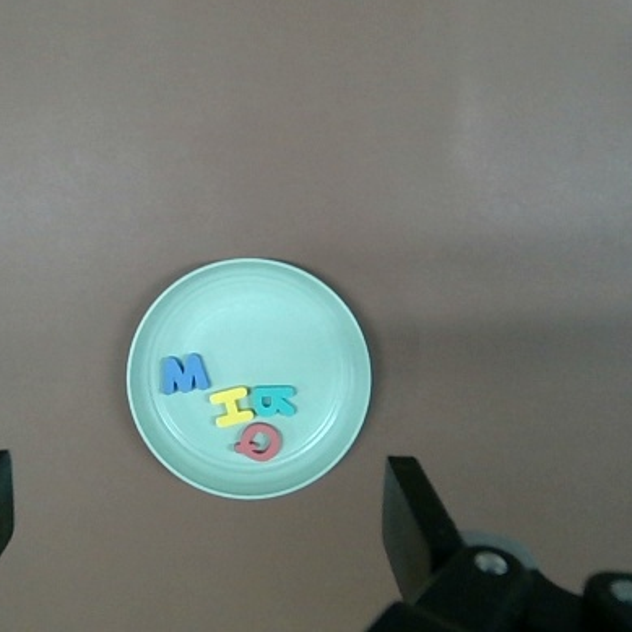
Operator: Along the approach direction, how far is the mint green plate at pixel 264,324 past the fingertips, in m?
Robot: 0.366 m.
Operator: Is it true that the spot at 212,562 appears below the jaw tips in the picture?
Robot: Yes.
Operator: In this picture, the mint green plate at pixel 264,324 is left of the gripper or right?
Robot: Right.
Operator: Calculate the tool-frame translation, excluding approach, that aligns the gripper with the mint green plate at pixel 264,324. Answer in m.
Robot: 0.031 m right / 0.033 m down.
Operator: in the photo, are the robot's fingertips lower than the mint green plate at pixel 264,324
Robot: Yes.
